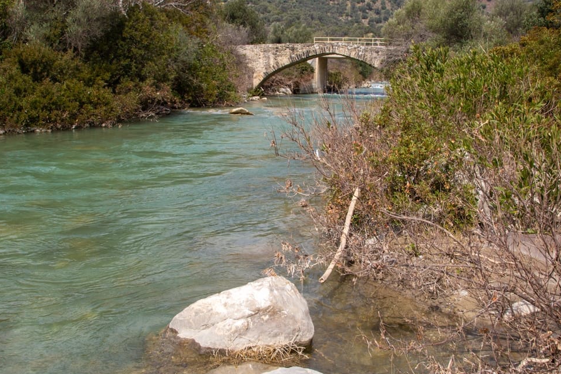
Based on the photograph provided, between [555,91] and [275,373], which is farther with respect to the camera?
[555,91]

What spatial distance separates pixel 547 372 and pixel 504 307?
0.53 m

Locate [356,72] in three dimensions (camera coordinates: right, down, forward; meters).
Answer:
(7.60, -11.41, 55.39)

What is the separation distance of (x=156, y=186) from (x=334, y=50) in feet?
103

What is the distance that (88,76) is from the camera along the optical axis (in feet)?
78.7

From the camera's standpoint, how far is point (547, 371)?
3812mm

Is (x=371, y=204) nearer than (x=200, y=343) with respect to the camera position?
No

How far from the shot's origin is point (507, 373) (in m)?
3.95

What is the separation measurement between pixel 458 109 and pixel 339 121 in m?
2.04

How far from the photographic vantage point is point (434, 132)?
798cm

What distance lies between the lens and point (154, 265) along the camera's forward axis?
7.68 meters

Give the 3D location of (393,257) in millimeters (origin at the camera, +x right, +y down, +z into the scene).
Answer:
(1258, 788, 6226)

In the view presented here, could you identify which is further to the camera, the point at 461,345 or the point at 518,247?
the point at 461,345

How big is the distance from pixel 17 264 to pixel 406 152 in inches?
219

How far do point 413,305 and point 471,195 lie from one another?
1.39 m

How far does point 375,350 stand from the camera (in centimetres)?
533

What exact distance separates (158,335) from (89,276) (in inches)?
83.3

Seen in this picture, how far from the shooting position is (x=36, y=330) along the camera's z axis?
19.3 ft

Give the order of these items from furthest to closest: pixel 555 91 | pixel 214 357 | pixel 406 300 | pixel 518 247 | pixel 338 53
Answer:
pixel 338 53 > pixel 555 91 > pixel 406 300 > pixel 214 357 > pixel 518 247

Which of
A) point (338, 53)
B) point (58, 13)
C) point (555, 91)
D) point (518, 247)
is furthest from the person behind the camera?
point (338, 53)

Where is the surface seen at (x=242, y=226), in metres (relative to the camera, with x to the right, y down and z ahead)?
(-0.65, 0.67, 9.46)

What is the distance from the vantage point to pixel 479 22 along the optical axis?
33.6 meters

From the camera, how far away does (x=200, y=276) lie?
7.27 metres
